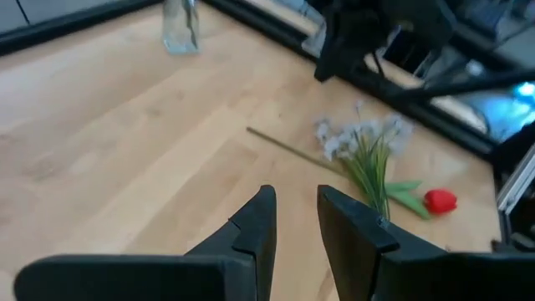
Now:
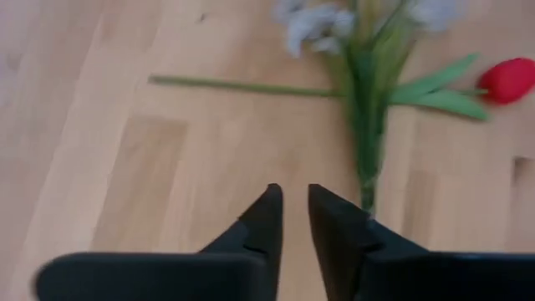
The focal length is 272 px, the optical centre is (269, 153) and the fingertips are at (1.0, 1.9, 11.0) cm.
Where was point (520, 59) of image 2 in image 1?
[443, 189]
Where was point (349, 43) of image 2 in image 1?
[357, 155]
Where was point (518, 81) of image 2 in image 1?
[444, 200]
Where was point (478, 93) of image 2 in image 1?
[423, 201]
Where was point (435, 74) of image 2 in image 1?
[400, 183]
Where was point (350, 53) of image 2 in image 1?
[358, 158]
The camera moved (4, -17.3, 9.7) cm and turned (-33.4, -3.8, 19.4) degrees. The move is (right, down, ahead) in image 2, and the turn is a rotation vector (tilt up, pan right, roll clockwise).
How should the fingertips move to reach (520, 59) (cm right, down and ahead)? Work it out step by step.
In image 1: (443, 189)
Lens distortion: small
Corrected for the turn = (443, 189) rotated by (33.4, 3.8, -19.4) degrees = (476, -62)
Parallax in y = -62 − 59 = -121 px
Pixels from centre = -62 − 153 = -215 px
Depth = (focal length × move down − pixels from centre × move ahead) / parallax = (272 × (-17.3) − (-215) × 9.7) / (-121) = (-4705.6 − (-2085.5)) / (-121) = -2620.1 / (-121) = 21.7 cm
Right of the camera ≈ 20.3 cm
Down from the camera ≈ -7.6 cm
Offset = (right, down, depth) − fingertips = (20.3, -7.6, 21.7) − (1.0, 1.9, 11.0) = (19.3, -9.5, 10.7) cm
Between the fingers? no
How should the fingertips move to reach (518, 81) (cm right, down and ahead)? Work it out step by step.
In image 1: (444, 200)
Lens distortion: small
Corrected for the turn = (444, 200) rotated by (33.4, 3.8, -19.4) degrees = (477, -46)
Parallax in y = -46 − 81 = -127 px
Pixels from centre = -46 − 153 = -199 px
Depth = (focal length × move down − pixels from centre × move ahead) / parallax = (272 × (-17.3) − (-199) × 9.7) / (-127) = (-4705.6 − (-1930.3)) / (-127) = -2775.3 / (-127) = 21.9 cm
Right of the camera ≈ 20.3 cm
Down from the camera ≈ -5.9 cm
Offset = (right, down, depth) − fingertips = (20.3, -5.9, 21.9) − (1.0, 1.9, 11.0) = (19.3, -7.8, 10.9) cm
Between the fingers? no
